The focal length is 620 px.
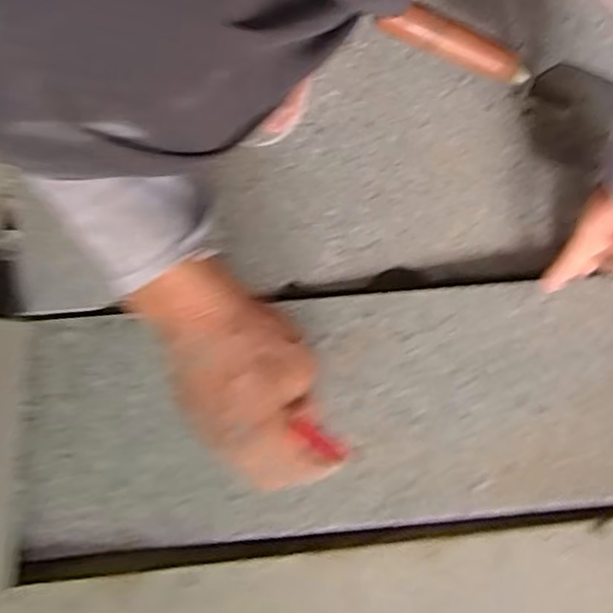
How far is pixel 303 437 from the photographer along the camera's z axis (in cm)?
37.9

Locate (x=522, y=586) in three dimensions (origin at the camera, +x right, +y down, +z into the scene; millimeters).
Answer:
(150, 180, 447)

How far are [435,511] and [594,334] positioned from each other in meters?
0.16

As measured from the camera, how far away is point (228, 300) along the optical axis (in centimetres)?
35.0

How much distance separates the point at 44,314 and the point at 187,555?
0.20 meters

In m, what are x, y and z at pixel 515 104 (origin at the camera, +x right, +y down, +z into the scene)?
(0.176, -0.168, 0.477)

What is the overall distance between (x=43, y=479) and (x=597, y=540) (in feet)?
1.24

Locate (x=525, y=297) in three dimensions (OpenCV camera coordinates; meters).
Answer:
(0.166, -0.008, 0.452)

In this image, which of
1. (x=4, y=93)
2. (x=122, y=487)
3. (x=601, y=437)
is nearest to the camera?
(x=4, y=93)

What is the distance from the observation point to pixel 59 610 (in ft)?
1.59

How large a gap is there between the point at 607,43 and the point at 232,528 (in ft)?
1.55

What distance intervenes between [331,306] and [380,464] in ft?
0.37

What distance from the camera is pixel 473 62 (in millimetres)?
418

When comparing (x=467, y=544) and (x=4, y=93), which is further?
(x=467, y=544)

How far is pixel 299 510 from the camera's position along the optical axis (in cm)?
46.7

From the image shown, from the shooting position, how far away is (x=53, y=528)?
0.49 meters

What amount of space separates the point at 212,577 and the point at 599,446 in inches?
10.63

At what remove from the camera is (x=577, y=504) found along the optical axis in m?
0.44

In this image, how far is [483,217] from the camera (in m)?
0.48

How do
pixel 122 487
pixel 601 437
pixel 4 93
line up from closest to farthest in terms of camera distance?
1. pixel 4 93
2. pixel 601 437
3. pixel 122 487

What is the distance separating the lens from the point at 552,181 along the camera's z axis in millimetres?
472

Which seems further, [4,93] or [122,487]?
[122,487]
